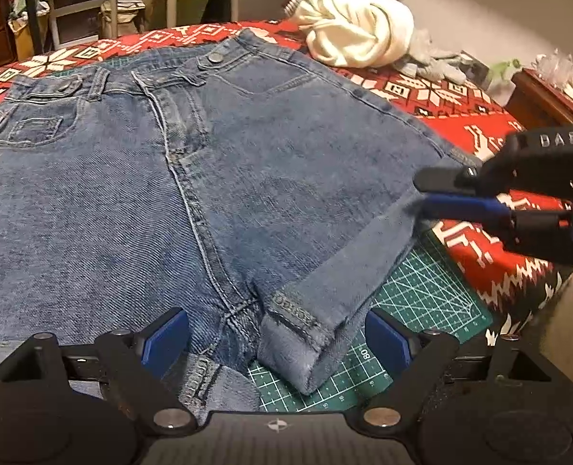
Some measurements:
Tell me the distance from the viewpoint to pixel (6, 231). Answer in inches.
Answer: 7.6 in.
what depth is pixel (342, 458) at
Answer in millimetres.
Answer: 51 mm.
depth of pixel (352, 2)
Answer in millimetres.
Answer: 382 mm.
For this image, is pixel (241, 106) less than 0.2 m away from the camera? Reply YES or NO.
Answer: NO.
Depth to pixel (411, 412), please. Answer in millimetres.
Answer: 62 mm.
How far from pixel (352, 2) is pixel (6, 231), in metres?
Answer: 0.448 m.
